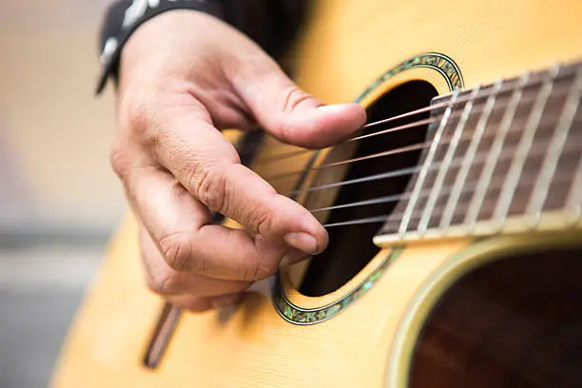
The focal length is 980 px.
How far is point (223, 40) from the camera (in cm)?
44.9
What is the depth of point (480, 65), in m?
0.358
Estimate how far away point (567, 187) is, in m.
0.290
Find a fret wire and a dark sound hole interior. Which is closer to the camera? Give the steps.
Fret wire: at (523, 151), depth: about 30.5 cm
Dark sound hole interior: at (360, 235), depth: about 41.7 cm
Compare the depths: 30.5 < 41.7
Closer: fret wire
